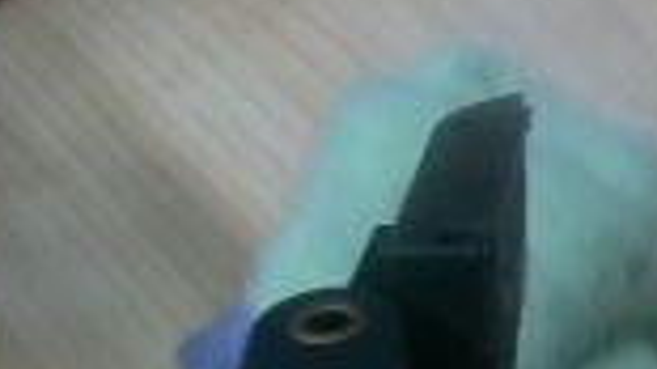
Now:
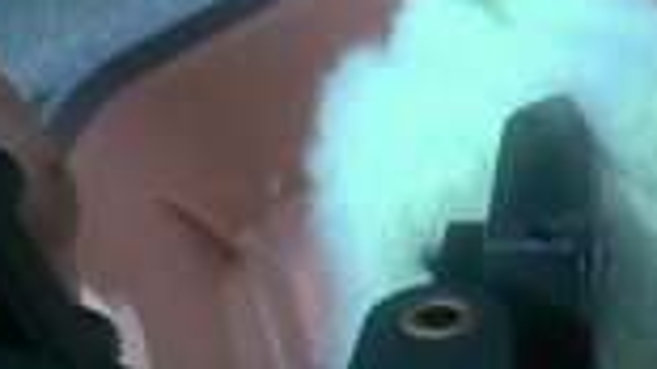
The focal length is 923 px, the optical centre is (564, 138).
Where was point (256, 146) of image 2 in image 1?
out of view
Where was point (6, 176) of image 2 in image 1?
on the gripper
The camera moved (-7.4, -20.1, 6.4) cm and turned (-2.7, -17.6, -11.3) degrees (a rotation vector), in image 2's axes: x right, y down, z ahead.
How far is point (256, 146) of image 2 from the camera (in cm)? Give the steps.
In image 1: out of view, so can't triangulate
Estimated depth ≈ 29.5 cm
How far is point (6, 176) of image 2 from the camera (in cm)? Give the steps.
In image 1: it moves with the camera, so can't triangulate
Estimated depth ≈ 9.4 cm
